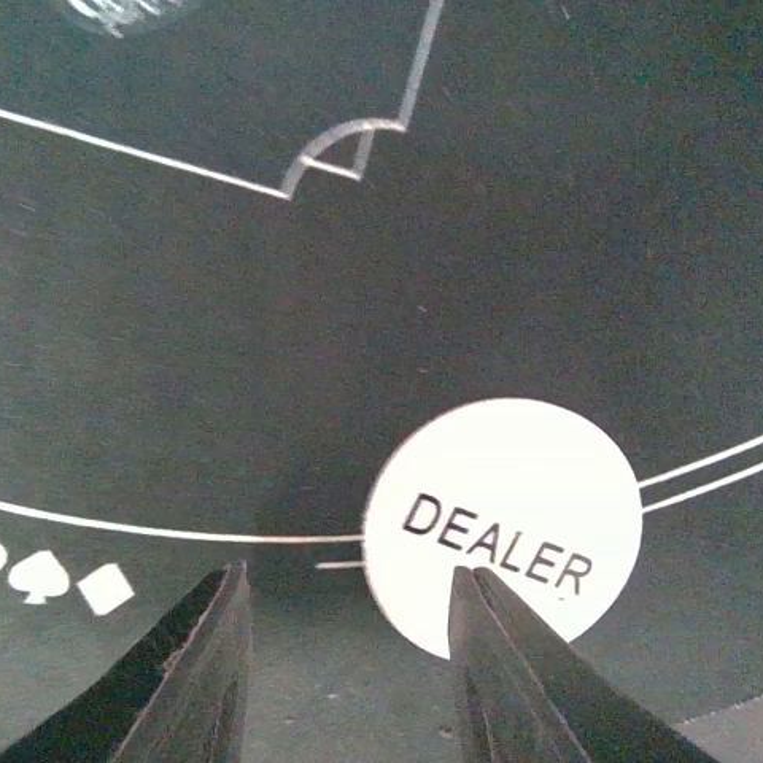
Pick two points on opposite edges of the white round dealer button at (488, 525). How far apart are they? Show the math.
Actual span ≈ 4.8 cm
Edge pixels: (363, 543), (640, 504)
Span in the image = sqrt((640 - 363)^2 + (543 - 504)^2) = 280 px
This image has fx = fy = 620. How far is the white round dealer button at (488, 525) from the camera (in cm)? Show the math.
Depth = focal length * actual span / span in the image = 620 * 4.8 / 280 = 10.6 cm
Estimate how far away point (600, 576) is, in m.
0.11
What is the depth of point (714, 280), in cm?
10.0
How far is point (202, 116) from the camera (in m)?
0.09
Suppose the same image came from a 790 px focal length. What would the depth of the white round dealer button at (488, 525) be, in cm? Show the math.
Depth = focal length * actual span / span in the image = 790 * 4.8 / 280 = 13.5 cm
